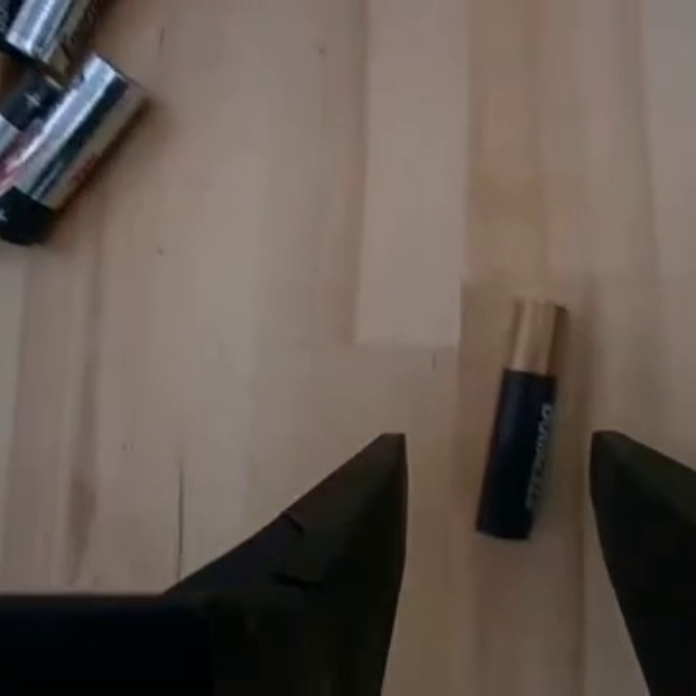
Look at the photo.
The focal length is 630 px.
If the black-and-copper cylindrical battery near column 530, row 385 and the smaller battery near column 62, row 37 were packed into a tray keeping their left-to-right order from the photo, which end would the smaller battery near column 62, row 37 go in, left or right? Left
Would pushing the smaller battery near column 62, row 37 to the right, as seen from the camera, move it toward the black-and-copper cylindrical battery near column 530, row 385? Yes
